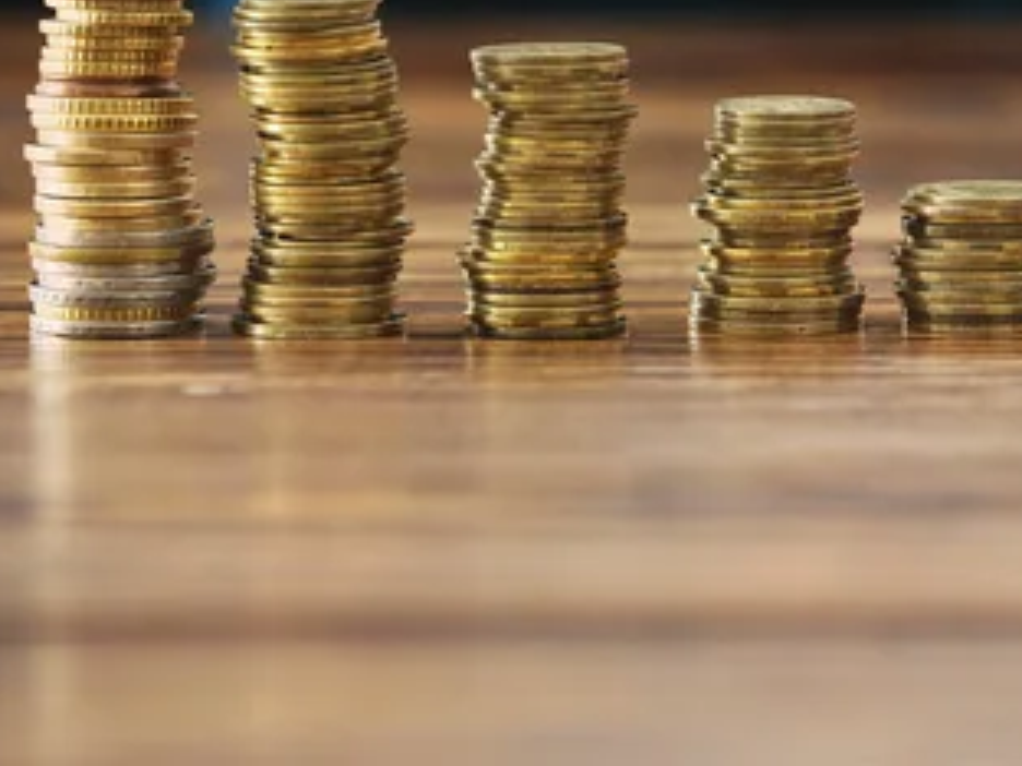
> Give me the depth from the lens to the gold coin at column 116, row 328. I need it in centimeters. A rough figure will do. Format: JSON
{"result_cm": 71}
